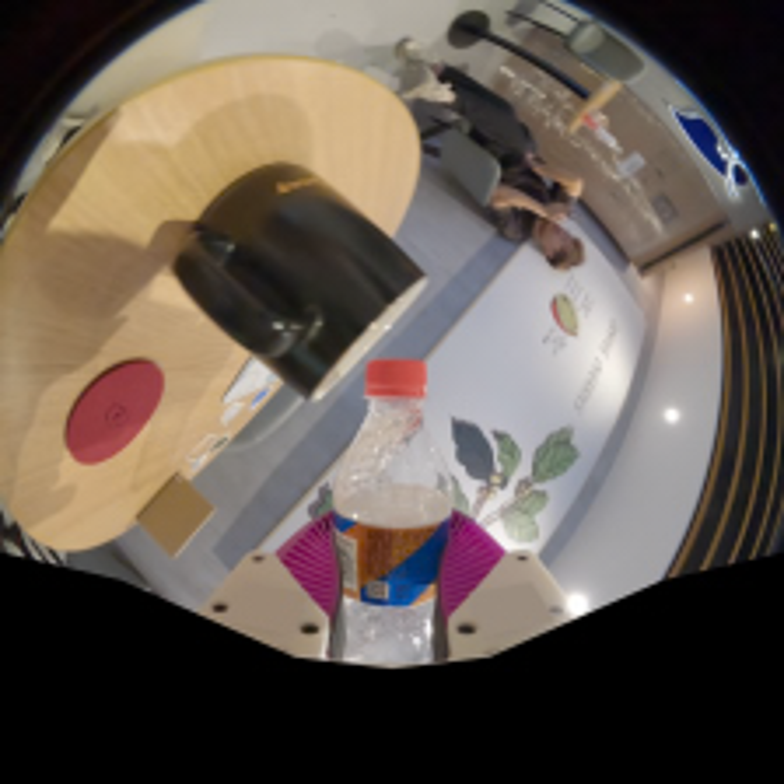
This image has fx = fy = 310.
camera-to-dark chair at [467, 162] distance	116.5 cm.
